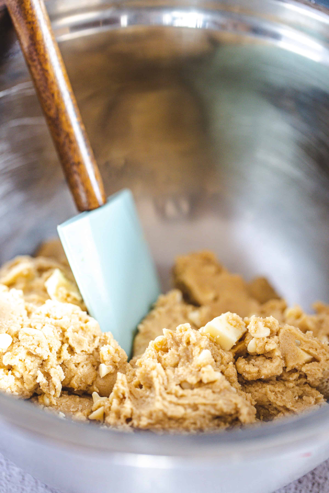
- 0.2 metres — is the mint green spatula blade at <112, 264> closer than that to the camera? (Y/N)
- N
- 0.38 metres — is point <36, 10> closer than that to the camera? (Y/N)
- Y
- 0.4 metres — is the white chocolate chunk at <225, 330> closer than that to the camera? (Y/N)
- Y
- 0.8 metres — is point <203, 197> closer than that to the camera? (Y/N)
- Y
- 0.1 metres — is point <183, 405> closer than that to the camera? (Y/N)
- N
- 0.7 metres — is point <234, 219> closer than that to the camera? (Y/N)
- Y
